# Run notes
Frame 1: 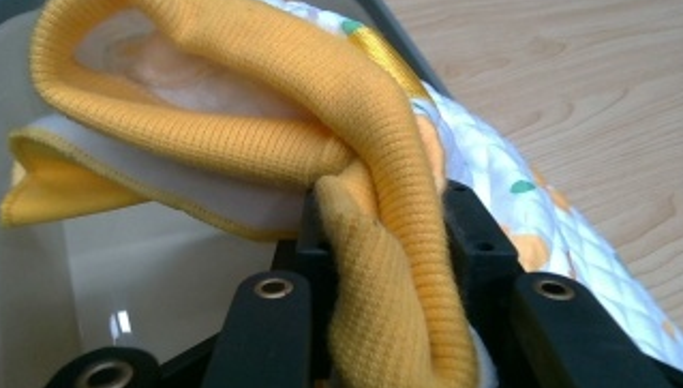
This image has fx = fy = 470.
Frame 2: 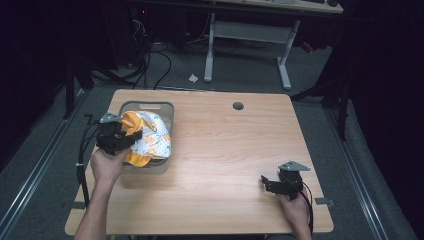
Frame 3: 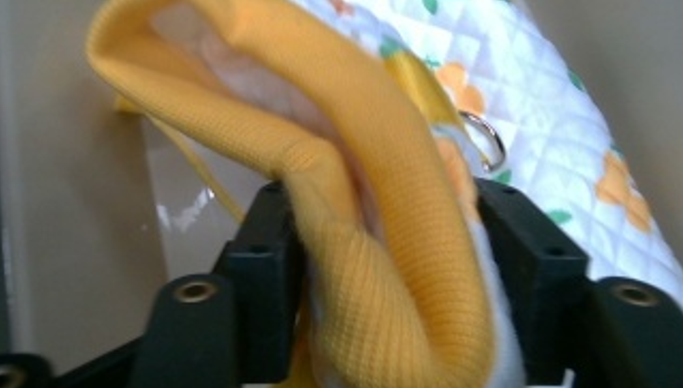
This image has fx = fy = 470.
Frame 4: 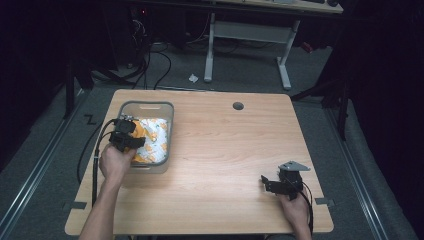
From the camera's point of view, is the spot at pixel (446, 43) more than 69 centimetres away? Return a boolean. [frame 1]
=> false
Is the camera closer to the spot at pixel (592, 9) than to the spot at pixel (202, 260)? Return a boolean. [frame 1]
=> false
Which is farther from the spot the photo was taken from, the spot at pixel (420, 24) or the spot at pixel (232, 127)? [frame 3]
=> The spot at pixel (420, 24).
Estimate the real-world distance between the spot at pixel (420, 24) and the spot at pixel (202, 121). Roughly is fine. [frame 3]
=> Best guess: 9 centimetres.
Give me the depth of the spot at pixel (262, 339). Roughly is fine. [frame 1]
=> 6 centimetres or so.
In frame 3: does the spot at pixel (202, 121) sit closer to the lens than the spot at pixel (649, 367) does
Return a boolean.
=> false
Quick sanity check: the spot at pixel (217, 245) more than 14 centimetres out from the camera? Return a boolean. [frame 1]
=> true
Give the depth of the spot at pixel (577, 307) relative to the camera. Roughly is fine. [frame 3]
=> Around 7 centimetres.
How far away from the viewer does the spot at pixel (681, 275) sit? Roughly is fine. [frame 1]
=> The spot at pixel (681, 275) sits about 29 centimetres away.
